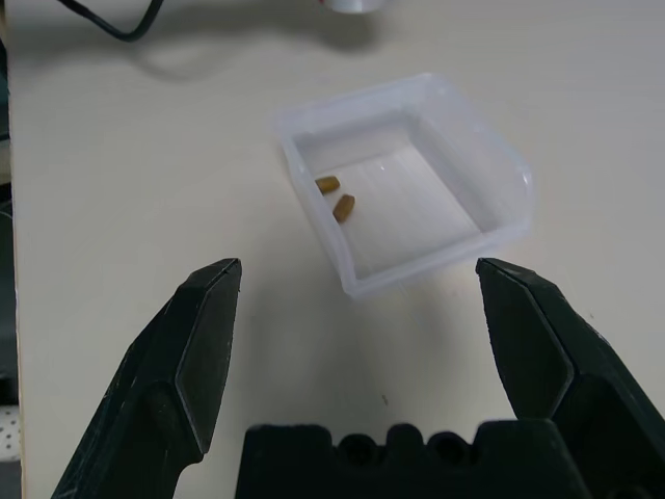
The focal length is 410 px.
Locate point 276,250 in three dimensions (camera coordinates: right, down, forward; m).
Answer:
(-0.027, 0.001, 0.224)

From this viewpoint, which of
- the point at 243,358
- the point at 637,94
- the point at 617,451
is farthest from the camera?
the point at 637,94

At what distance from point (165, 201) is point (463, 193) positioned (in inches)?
7.04

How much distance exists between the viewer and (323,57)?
0.333 metres

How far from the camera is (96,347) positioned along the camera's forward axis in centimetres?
19.1

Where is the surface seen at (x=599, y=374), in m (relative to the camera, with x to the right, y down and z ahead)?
(0.050, 0.023, 0.074)

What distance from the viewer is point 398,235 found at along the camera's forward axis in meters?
0.228

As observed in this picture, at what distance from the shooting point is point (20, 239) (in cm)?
22.9

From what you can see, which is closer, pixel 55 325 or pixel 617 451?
pixel 617 451

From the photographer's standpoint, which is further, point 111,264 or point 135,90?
point 135,90

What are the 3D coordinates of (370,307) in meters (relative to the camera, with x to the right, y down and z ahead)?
(0.022, 0.029, 0.203)

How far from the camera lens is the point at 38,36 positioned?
363 millimetres

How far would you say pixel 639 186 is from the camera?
0.799ft

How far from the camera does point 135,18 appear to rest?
370mm

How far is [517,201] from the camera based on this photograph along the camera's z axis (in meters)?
0.234

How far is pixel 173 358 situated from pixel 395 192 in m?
0.190

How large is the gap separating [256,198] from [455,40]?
23.2 centimetres

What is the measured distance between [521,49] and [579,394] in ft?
1.116

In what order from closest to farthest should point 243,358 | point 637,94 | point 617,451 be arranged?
point 617,451 < point 243,358 < point 637,94

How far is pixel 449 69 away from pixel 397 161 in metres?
0.114

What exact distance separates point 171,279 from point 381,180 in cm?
13.4

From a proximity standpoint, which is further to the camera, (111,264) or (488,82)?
(488,82)

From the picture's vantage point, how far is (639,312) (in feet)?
0.644
